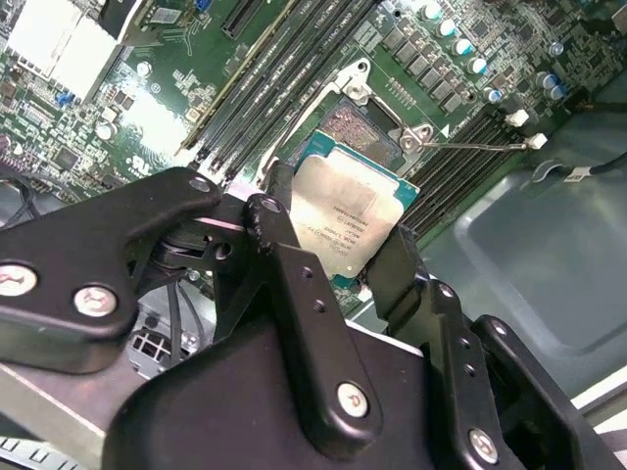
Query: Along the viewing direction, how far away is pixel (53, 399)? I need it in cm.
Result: approx. 5.4 cm
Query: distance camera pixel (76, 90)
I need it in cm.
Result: approx. 21.9 cm
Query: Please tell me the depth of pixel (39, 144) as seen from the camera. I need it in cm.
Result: approx. 23.9 cm
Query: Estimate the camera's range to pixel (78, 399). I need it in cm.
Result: approx. 5.6 cm
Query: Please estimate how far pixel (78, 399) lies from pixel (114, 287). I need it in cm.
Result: approx. 1.7 cm
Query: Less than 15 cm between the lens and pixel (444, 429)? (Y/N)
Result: Y
